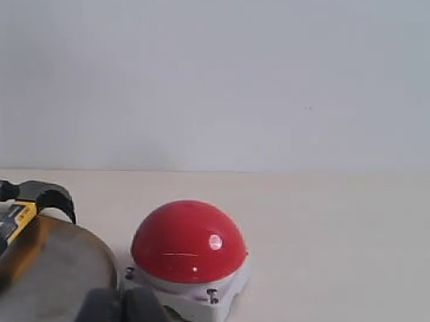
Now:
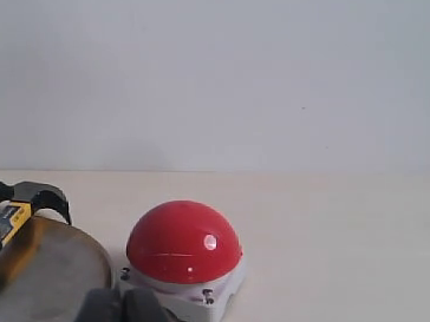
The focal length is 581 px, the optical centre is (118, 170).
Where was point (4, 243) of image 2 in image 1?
[9, 242]
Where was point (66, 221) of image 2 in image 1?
[71, 220]
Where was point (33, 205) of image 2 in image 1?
[38, 204]
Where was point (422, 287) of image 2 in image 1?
[429, 288]
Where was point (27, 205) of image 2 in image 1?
[32, 204]
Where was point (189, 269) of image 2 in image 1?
[194, 269]
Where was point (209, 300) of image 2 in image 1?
[214, 299]
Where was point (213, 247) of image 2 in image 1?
[218, 246]
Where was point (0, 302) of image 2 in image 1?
[5, 301]
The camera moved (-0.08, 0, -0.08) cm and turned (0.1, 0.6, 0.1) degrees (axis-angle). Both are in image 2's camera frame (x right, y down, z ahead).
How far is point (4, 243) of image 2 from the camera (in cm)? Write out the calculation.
In image 1: (9, 242)
Lens distortion: small
Corrected for the turn = (9, 242) rotated by (-0.1, -0.6, -0.1) degrees = (3, 243)
Disparity in x = 3 - 4 = -1 px, too small to triangulate
Estimated depth ~ 54.7 cm
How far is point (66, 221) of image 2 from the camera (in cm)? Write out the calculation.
In image 1: (71, 220)
Lens distortion: small
Corrected for the turn = (71, 220) rotated by (-0.1, -0.6, -0.1) degrees = (65, 221)
Disparity in x = 65 - 66 = -1 px, too small to triangulate
Estimated depth ~ 61.0 cm
